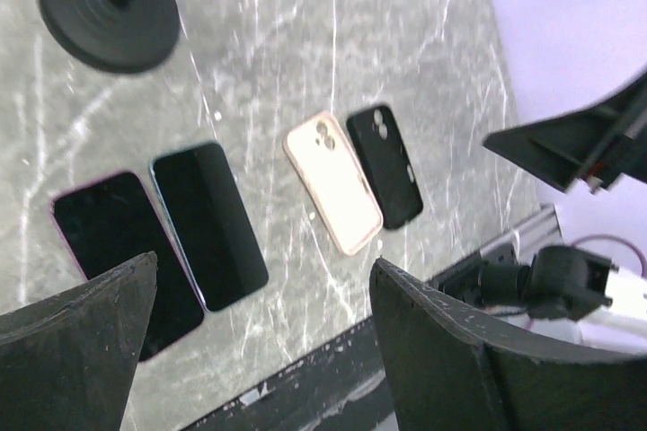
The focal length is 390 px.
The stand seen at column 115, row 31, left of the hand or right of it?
left
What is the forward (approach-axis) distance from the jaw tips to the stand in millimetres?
230mm
